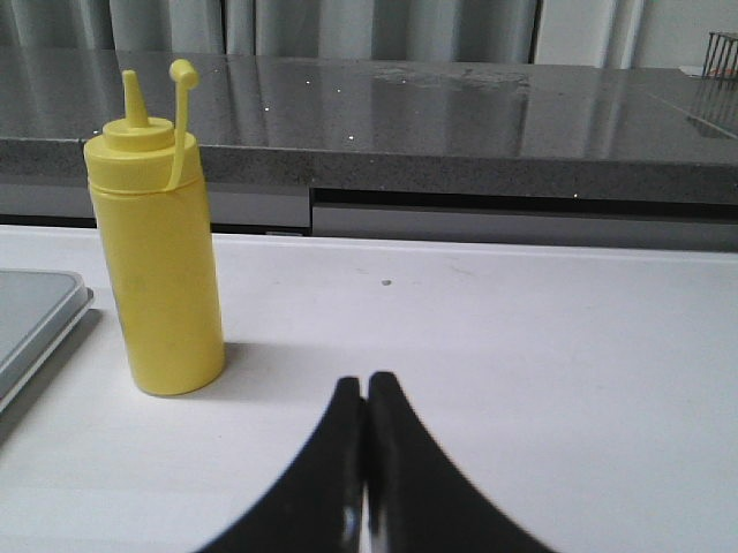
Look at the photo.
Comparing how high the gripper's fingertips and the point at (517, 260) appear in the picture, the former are lower.
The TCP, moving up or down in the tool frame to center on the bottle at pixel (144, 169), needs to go 11mm up.
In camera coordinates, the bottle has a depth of 303mm.
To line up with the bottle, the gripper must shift left.
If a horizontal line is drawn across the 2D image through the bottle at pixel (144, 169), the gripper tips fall below it.
